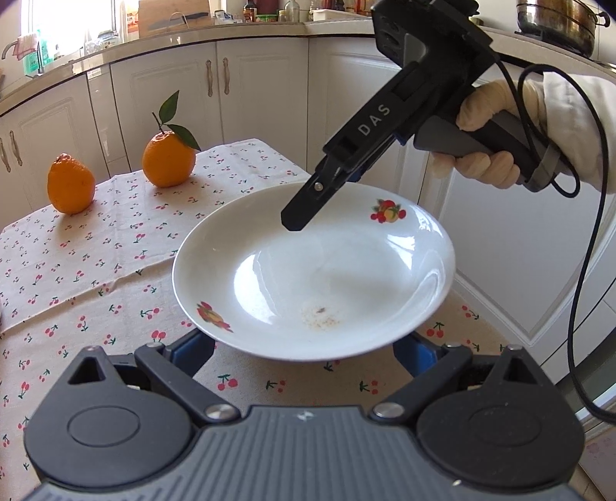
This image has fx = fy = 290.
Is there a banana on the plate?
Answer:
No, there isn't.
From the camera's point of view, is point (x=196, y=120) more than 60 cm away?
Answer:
Yes.
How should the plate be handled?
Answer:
Grip the rim gently; it could break.
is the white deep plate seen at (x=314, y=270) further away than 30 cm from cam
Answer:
No.
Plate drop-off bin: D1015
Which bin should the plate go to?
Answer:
D1015
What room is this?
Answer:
A kitchen.
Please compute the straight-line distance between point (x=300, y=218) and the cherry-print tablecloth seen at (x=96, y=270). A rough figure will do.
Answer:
~23 cm.
